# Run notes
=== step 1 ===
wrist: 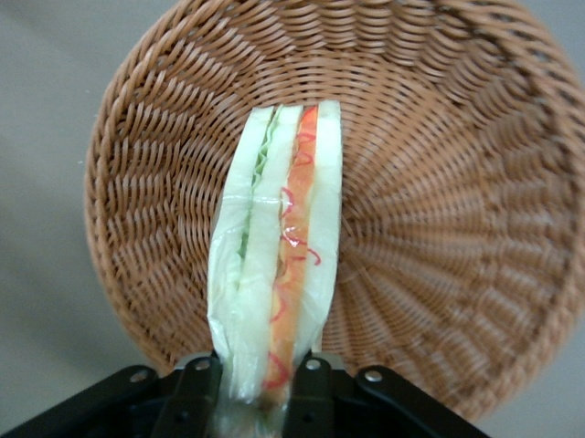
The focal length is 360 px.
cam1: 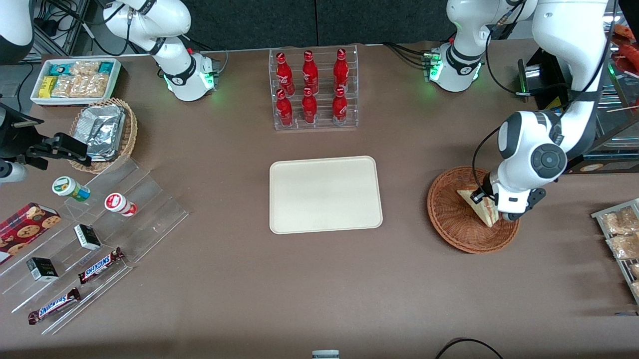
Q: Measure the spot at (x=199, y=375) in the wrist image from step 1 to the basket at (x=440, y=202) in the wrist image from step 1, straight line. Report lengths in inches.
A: ~6.9 in
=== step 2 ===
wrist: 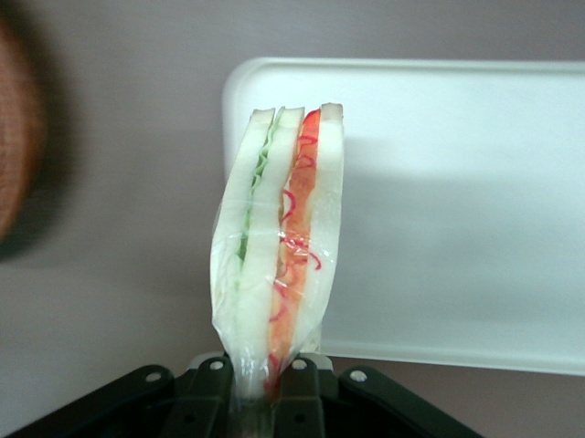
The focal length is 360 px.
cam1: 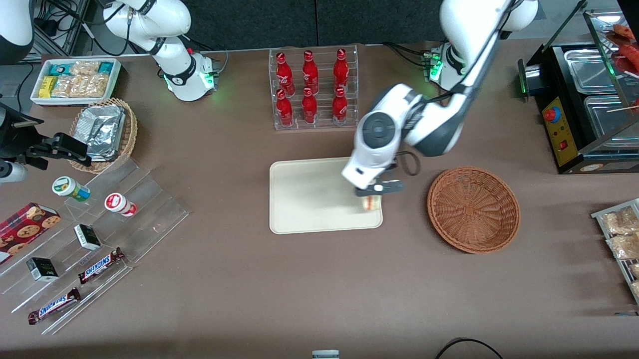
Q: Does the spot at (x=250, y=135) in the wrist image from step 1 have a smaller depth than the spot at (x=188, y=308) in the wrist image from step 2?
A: yep
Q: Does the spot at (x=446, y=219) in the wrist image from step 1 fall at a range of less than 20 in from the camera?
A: yep
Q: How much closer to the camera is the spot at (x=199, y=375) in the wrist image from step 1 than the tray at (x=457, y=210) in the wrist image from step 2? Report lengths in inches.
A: 7.3 in
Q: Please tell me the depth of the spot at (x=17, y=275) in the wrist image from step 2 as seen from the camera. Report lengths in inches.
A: ~14.2 in
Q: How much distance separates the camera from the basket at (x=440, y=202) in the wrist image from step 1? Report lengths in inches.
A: ~8.7 in
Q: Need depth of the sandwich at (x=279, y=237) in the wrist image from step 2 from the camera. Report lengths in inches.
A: ~5.1 in
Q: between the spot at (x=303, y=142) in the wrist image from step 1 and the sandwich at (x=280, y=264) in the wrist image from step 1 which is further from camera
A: the spot at (x=303, y=142) in the wrist image from step 1
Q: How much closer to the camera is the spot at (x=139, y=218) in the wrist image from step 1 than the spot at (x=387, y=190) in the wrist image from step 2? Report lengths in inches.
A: 2.4 in
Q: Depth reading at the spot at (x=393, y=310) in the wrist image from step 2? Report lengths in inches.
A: ~13.2 in
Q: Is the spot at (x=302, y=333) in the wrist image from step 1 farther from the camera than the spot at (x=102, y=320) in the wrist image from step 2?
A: nope
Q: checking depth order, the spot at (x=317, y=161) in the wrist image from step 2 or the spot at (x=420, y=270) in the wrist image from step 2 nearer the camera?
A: the spot at (x=317, y=161) in the wrist image from step 2
